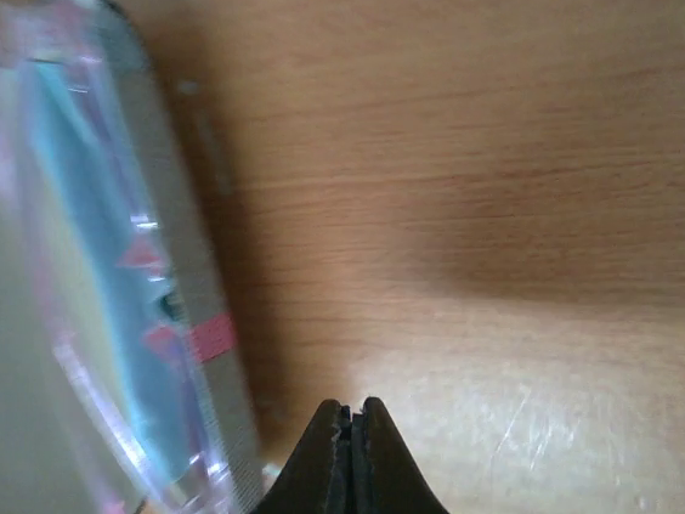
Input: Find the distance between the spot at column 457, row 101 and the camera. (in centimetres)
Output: 10 centimetres from the camera.
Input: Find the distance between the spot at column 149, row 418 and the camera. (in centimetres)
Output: 14 centimetres from the camera.
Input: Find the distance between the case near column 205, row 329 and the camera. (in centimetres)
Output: 12 centimetres from the camera.
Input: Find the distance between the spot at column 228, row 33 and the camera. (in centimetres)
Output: 12 centimetres from the camera.
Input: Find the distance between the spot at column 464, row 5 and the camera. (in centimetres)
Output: 9 centimetres from the camera.
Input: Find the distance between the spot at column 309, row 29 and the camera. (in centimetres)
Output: 11 centimetres from the camera.
